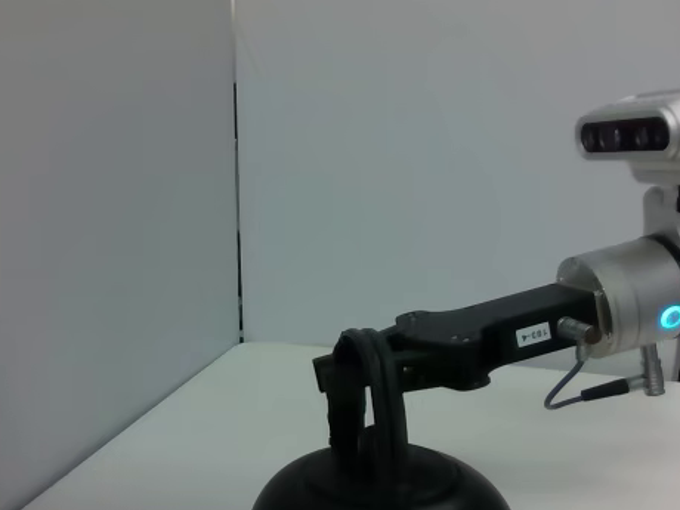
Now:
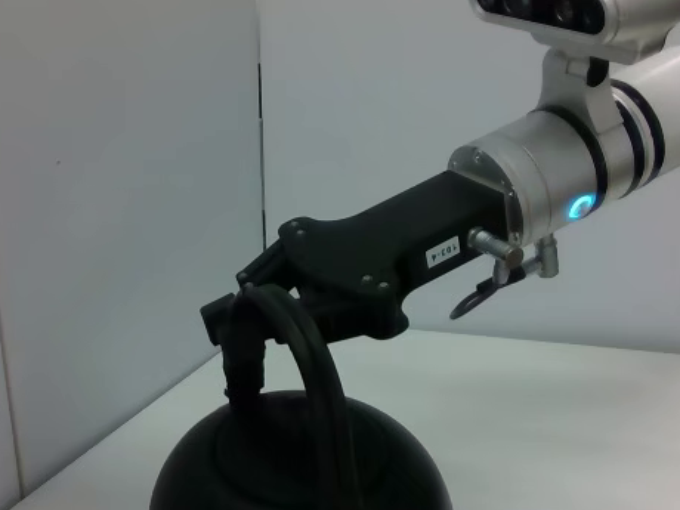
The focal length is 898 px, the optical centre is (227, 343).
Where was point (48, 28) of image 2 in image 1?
[18, 47]
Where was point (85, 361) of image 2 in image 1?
[54, 390]
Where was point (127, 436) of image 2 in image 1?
[98, 468]
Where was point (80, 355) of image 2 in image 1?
[49, 384]
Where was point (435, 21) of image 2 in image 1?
[411, 46]
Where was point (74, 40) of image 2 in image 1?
[45, 60]
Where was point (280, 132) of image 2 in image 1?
[254, 155]
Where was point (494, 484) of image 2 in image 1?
out of view
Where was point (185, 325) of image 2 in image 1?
[158, 352]
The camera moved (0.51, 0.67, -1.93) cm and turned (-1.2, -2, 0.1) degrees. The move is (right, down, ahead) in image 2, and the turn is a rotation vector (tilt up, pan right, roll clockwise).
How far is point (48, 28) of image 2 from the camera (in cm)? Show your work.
Match in image 1: (18, 47)
Lens distortion: small
With the camera's turn undone = (18, 47) rotated by (1.2, 2, -0.1) degrees = (49, 29)
Disparity in x = 49 - 48 = 1 px, too small to triangulate
Estimated depth ≈ 57.4 cm
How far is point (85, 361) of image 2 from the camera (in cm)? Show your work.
Match in image 1: (54, 390)
Lens distortion: small
With the camera's turn undone = (54, 390) rotated by (1.2, 2, -0.1) degrees = (87, 371)
Disparity in y = 371 - 361 = 10 px
Pixels from centre = 371 - 343 = 28 px
Depth = (focal length * move down - pixels from centre * move ahead) / disparity = (898 * 0.67 - 28 * (-1.93)) / 10 = (601.66 - (-54.04)) / 10 = 655.7 / 10 = 65.6 cm
